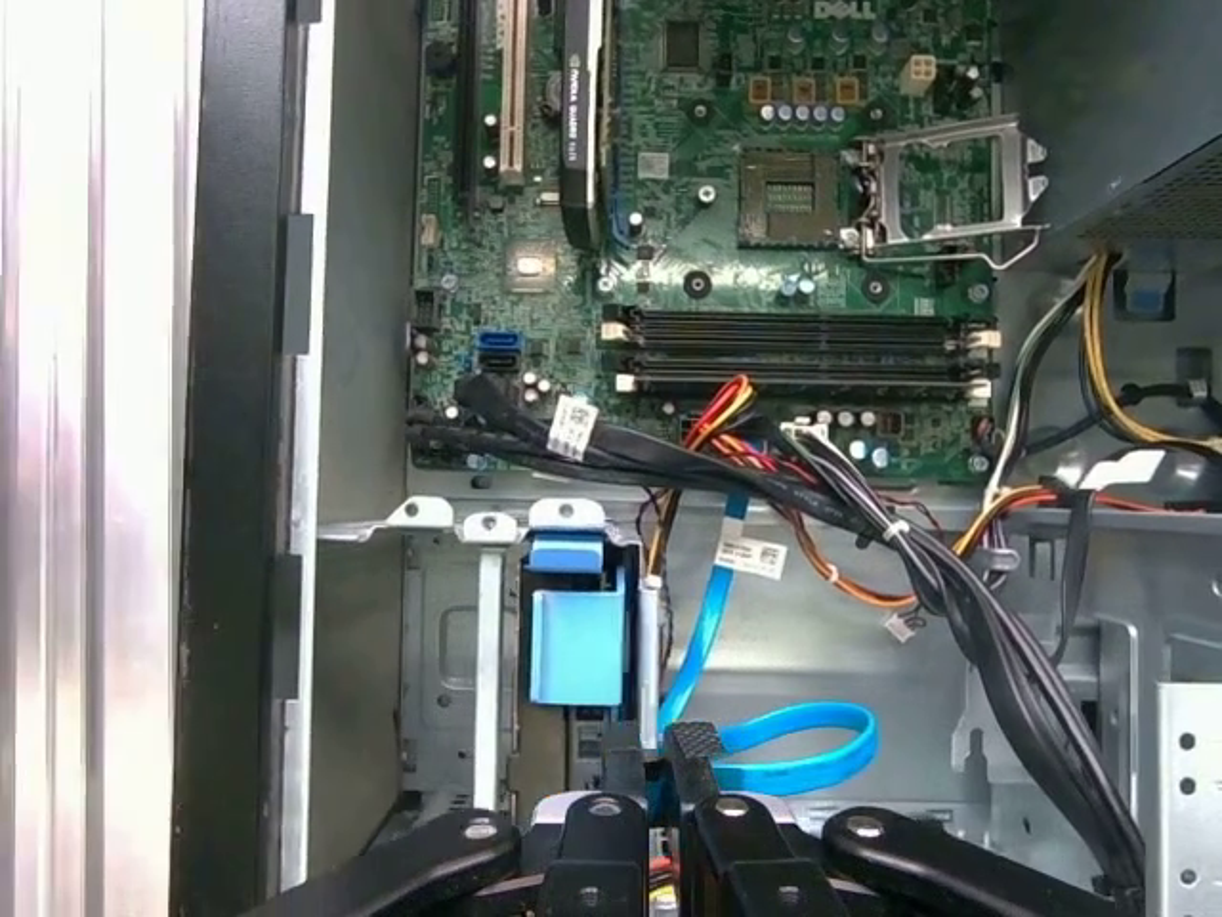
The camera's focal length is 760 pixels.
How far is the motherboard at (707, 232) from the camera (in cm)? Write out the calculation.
Real size: about 22.8 cm
Edge pixels: (418, 224), (971, 241)
Size in pixels = sqrt((971 - 418)^2 + (241 - 224)^2) = 553 px
Depth = focal length * real size / size in pixels = 760 * 22.8 / 553 = 31.3 cm
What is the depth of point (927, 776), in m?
0.326
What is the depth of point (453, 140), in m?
0.322
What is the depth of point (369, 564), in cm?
28.3
